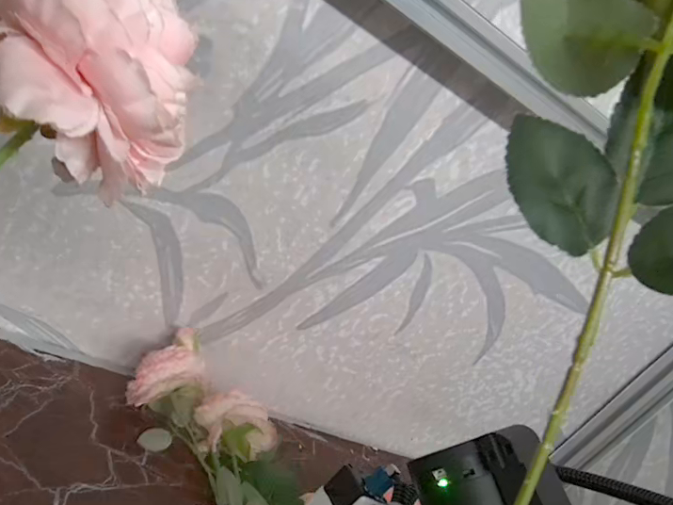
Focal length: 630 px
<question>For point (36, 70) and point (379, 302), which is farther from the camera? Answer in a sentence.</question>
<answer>I'd go with point (379, 302).</answer>
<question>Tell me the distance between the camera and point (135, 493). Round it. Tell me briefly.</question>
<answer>0.47 m, roughly.</answer>
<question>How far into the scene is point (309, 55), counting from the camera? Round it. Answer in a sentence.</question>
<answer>I'd say 0.51 m.</answer>
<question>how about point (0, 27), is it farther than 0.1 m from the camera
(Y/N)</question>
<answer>Y</answer>
